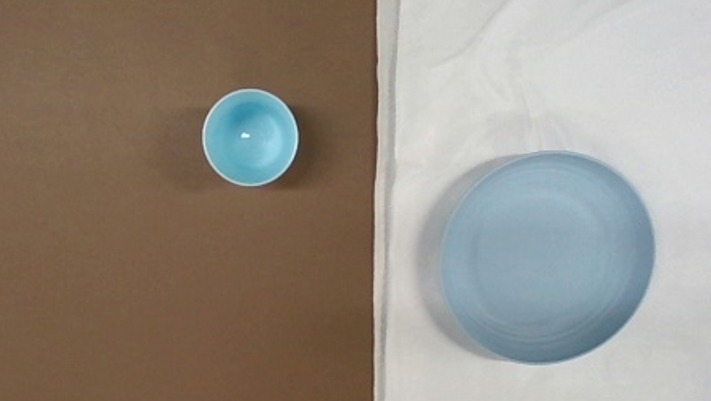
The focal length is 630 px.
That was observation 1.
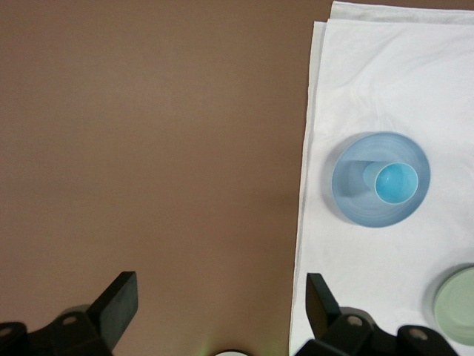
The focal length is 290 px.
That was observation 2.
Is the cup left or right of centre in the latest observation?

right

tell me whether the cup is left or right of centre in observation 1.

left

